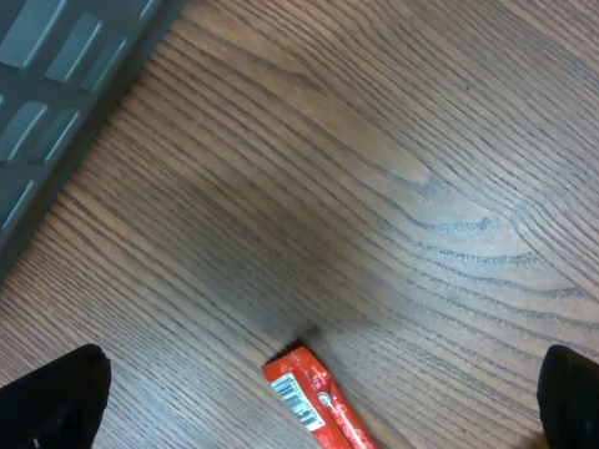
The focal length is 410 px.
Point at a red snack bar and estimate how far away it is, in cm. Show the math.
Location: (298, 376)
Endpoints: (302, 421), (338, 391)
Size in pixels = sqrt((338 - 302)^2 + (421 - 391)^2) = 47 px
True size ≈ 2.6 cm
Depth = focal length * true size / size in pixels = 410 * 2.6 / 47 = 22.7 cm
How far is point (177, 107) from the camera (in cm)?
21.8
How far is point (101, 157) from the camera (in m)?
0.222
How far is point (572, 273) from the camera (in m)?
0.219
